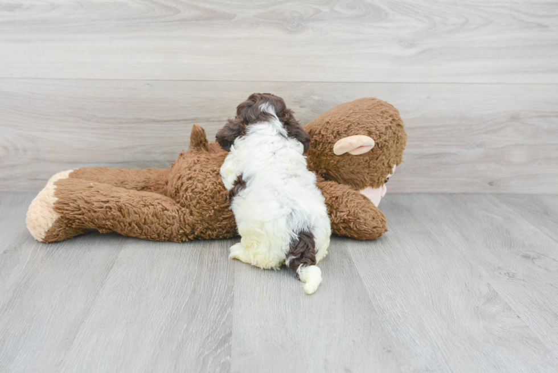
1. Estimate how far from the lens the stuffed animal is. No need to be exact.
82 cm
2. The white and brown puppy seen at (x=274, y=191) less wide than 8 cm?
no
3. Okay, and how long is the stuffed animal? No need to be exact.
55 cm
